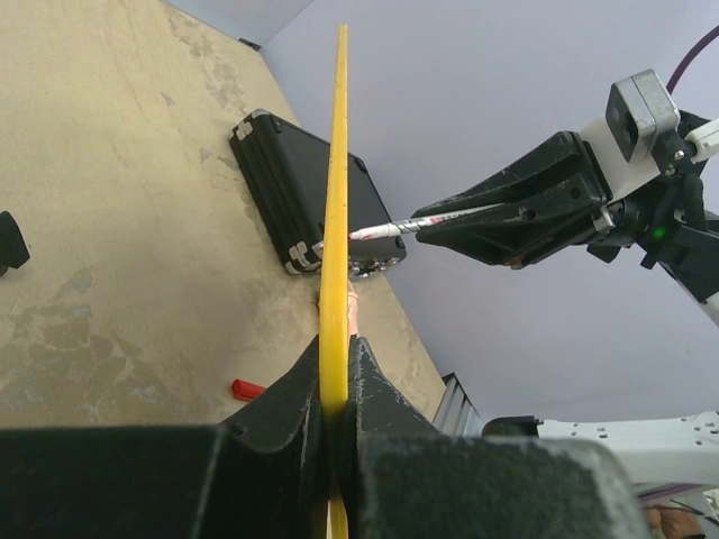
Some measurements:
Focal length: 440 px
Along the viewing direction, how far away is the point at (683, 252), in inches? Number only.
13.7
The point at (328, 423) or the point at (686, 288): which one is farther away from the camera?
point at (686, 288)
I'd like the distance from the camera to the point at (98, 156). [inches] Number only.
14.3
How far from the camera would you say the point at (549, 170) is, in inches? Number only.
12.3
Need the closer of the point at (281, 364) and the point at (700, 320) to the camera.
point at (281, 364)
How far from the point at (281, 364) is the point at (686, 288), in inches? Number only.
14.6
